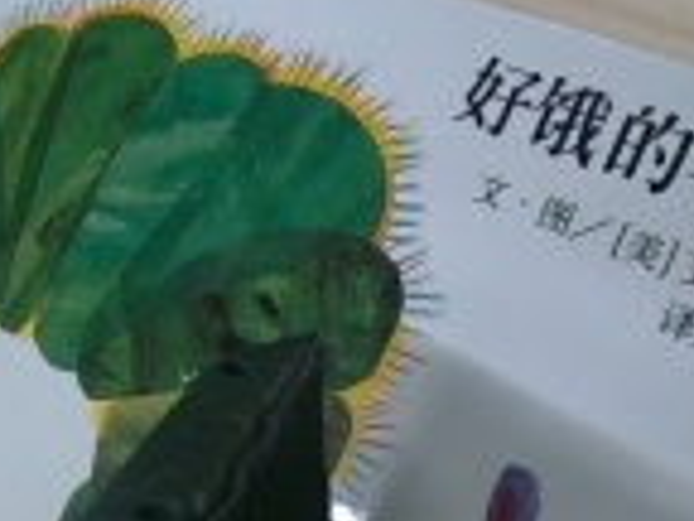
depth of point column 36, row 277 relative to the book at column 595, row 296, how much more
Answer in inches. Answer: 2 in
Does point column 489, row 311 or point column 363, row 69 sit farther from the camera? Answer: point column 363, row 69
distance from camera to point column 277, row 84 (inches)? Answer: 5 in
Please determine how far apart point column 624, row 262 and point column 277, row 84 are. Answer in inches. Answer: 2 in
